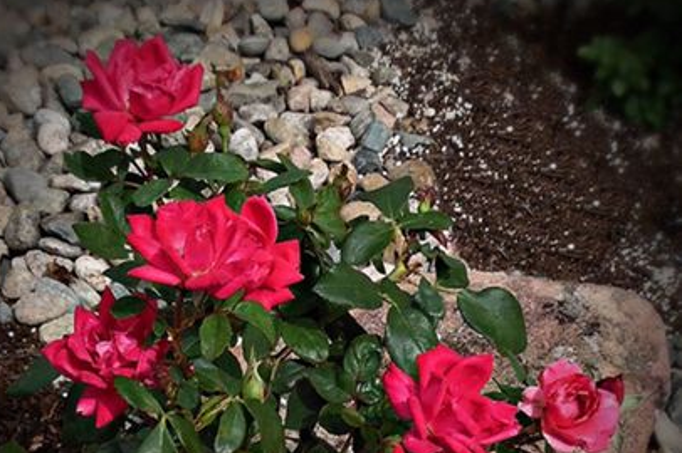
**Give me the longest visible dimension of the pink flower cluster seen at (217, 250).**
8.5 cm

